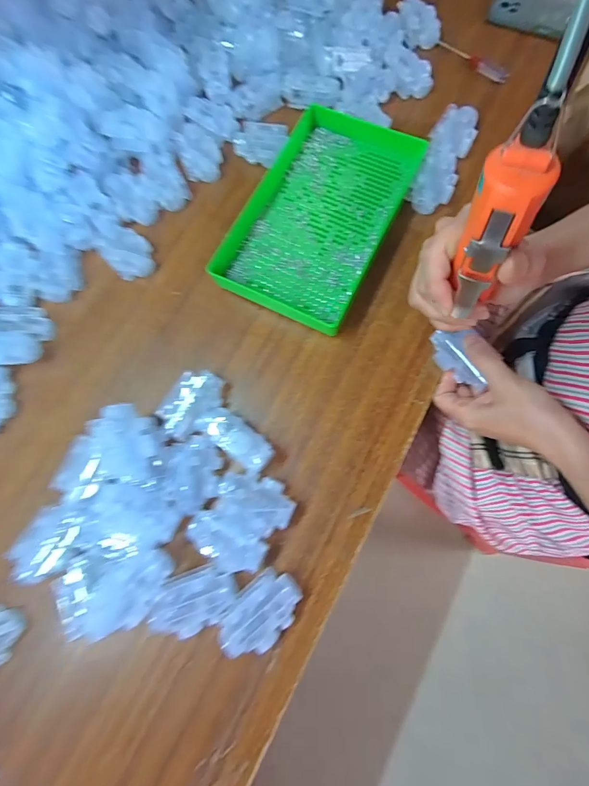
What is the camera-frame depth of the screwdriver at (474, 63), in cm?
49.0
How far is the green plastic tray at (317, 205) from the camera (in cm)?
42.9
